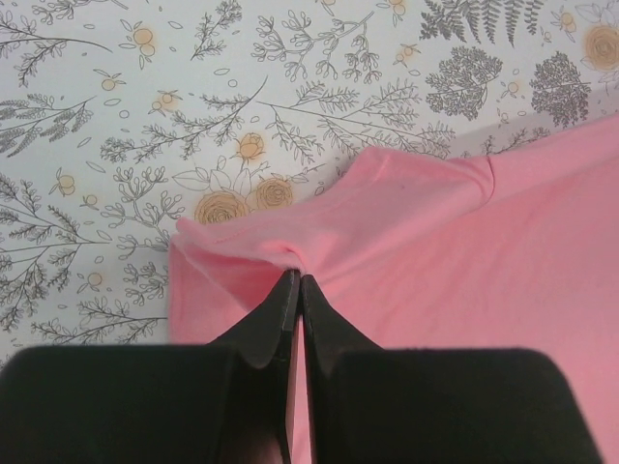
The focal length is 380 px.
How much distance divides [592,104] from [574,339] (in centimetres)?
20.3

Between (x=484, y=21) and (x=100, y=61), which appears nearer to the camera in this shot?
(x=100, y=61)

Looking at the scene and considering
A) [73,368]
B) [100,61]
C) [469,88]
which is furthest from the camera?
[469,88]

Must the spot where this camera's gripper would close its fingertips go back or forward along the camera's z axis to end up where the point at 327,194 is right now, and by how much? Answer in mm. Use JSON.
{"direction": "forward", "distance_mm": 126}

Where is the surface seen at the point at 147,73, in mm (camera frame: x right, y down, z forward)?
(-109, -114, 266)

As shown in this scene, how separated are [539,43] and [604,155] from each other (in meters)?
0.11

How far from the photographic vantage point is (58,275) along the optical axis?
25.6cm

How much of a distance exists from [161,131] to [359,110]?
147mm

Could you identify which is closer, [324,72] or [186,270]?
[186,270]

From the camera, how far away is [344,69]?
0.29m

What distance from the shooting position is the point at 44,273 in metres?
0.26

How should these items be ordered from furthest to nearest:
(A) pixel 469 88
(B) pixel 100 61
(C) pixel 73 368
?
1. (A) pixel 469 88
2. (B) pixel 100 61
3. (C) pixel 73 368

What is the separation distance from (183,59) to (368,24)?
0.14 meters

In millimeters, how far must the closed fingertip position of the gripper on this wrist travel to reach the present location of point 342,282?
135

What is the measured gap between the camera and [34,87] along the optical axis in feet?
0.83

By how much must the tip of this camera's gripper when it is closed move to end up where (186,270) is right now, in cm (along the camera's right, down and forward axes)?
(-8.0, 0.6, 11.6)

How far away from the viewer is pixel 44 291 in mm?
255

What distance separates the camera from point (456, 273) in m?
0.30

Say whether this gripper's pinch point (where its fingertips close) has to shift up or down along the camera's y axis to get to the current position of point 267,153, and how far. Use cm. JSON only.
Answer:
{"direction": "up", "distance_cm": 7.8}

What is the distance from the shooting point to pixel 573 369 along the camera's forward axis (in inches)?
12.61

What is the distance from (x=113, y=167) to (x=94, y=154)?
0.02 metres

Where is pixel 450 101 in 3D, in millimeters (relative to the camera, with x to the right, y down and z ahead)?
(119, -108, 303)

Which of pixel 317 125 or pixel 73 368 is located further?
pixel 317 125

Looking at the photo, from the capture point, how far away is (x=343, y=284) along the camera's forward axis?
11.05 inches

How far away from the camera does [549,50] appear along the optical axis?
1.044 feet

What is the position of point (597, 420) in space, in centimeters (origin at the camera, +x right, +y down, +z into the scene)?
(25.5, 16.0, 32.4)
